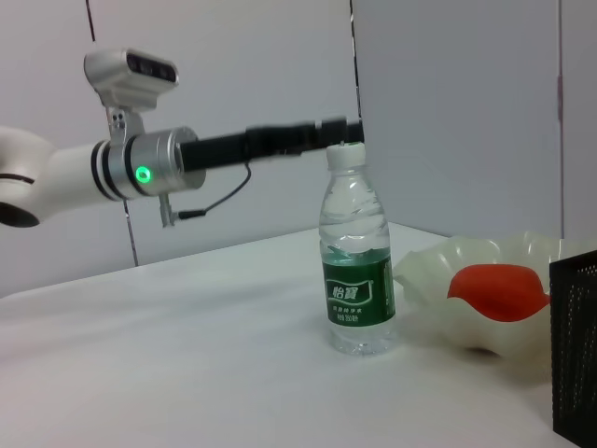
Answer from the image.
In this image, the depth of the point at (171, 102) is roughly 85.2 cm.
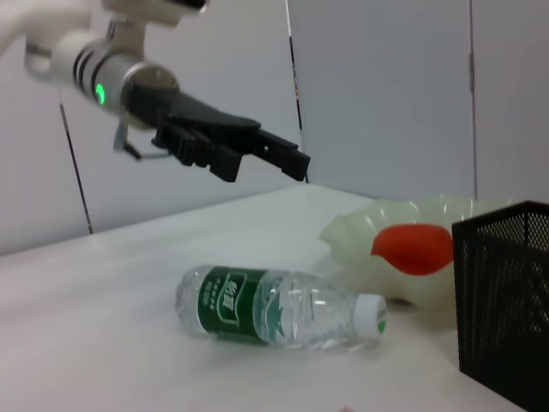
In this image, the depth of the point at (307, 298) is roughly 40.9 cm.
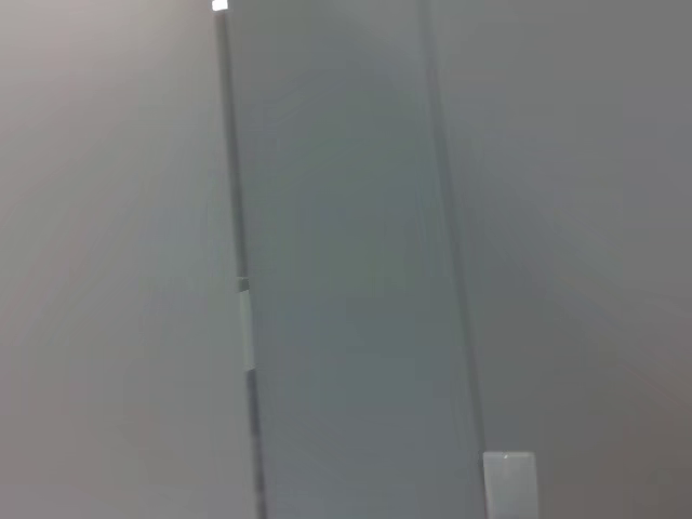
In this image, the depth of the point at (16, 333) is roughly 74.9 cm.
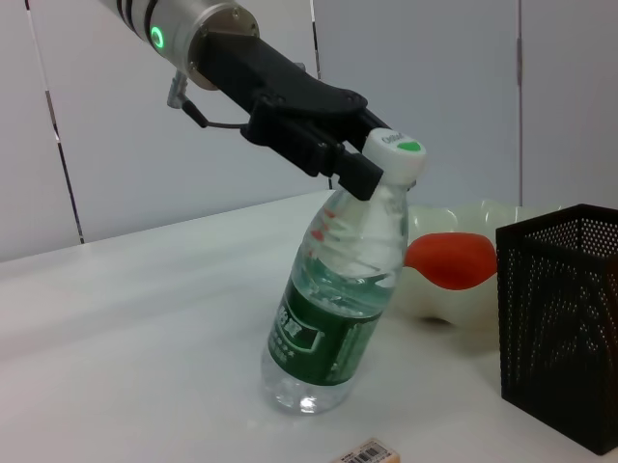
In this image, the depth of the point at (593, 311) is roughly 28.6 cm.
